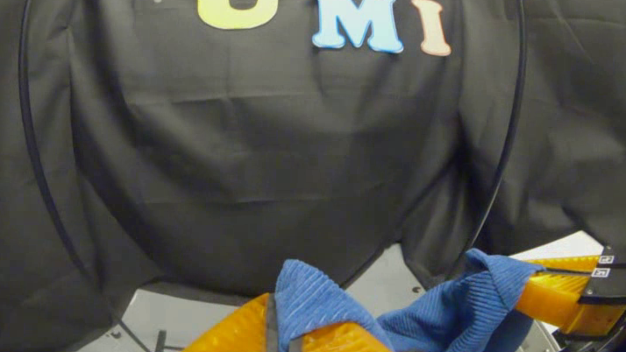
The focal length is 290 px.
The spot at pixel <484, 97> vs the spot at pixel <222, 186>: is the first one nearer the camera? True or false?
False.

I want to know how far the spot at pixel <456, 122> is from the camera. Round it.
39 in.

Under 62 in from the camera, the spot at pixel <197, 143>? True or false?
True.

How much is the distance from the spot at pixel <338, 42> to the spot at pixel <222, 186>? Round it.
25 in.

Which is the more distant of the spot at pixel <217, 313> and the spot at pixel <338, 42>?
The spot at pixel <217, 313>.

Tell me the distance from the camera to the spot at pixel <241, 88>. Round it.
30 in.

